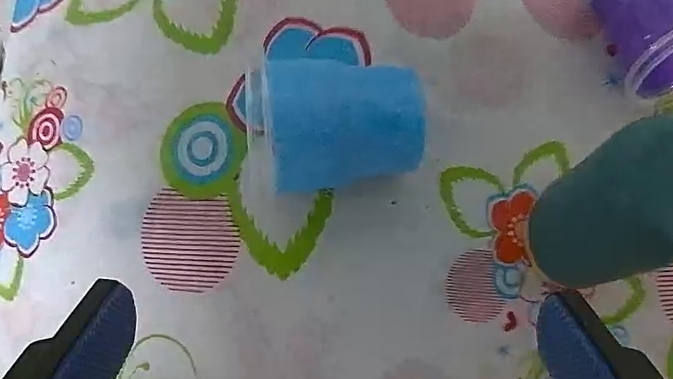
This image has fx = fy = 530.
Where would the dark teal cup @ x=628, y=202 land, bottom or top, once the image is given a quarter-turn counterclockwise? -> top
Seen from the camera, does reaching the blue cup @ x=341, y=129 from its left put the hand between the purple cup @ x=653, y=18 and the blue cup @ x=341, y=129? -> no
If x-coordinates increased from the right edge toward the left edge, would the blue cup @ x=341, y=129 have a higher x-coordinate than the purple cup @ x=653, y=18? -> yes
